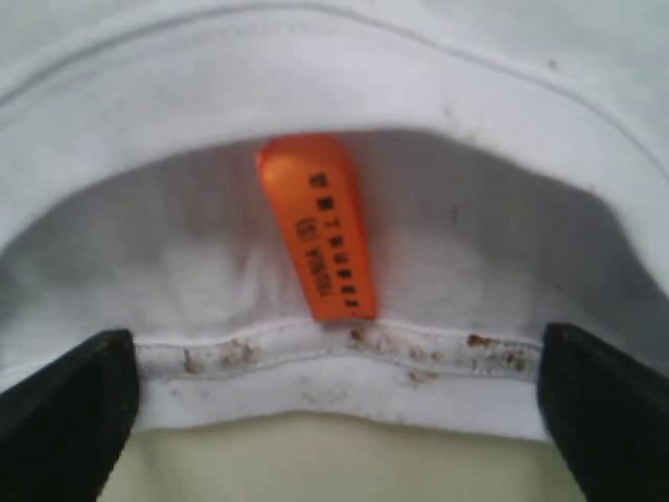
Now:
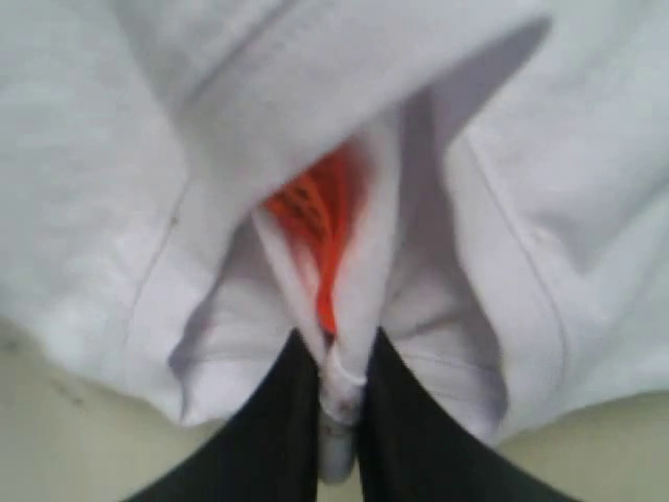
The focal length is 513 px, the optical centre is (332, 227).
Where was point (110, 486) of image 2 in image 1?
out of view
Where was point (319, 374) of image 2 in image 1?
on the gripper
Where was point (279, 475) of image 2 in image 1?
on the gripper
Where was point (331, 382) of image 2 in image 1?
moved
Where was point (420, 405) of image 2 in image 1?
on the gripper
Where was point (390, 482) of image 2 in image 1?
on the gripper
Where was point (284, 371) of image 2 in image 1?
on the gripper
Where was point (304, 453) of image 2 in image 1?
on the gripper
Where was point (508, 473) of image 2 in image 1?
on the gripper
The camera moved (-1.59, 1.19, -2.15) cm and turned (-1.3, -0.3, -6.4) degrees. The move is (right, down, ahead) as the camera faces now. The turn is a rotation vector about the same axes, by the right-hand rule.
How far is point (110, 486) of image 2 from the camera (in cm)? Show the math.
Match in image 1: out of view, so can't triangulate
Estimated depth ≈ 19.1 cm
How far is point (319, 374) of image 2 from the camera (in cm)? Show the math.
Match in image 1: it moves with the camera, so can't triangulate
Estimated depth ≈ 9.3 cm
